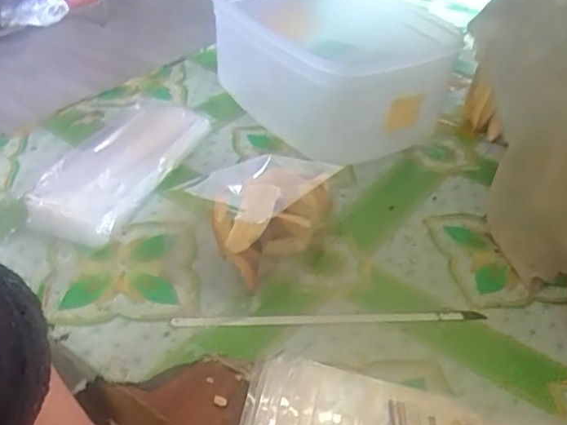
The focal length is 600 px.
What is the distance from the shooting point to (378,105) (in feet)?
2.426

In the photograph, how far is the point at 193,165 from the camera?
2.537ft

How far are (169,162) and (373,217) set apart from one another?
24.8 centimetres

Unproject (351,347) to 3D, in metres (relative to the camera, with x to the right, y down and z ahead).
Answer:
(0.060, 0.120, 0.540)

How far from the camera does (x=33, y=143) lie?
0.748m

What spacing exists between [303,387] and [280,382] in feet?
0.060

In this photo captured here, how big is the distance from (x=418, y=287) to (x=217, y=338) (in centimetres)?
22.0

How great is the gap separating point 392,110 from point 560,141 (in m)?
0.206

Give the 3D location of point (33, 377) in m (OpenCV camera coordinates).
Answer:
(-0.112, 0.074, 0.266)

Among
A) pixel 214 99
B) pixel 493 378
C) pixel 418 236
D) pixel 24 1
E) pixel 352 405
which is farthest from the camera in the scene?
pixel 24 1

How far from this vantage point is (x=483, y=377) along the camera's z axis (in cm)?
53.2

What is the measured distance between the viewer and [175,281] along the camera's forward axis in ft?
1.905

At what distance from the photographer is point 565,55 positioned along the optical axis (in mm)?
640

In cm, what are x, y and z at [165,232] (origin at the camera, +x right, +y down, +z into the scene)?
(-12.8, 2.1, 64.5)

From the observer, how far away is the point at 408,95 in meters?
0.719

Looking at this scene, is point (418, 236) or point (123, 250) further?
point (418, 236)

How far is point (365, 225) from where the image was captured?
699 millimetres

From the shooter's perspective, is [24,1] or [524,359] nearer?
[524,359]

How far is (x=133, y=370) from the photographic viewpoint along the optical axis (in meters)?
0.489

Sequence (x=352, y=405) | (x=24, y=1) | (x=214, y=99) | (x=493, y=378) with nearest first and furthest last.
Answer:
(x=352, y=405)
(x=493, y=378)
(x=214, y=99)
(x=24, y=1)

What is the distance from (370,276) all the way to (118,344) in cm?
26.4

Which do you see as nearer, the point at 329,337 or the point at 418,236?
the point at 329,337

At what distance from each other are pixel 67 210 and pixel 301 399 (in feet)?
1.009
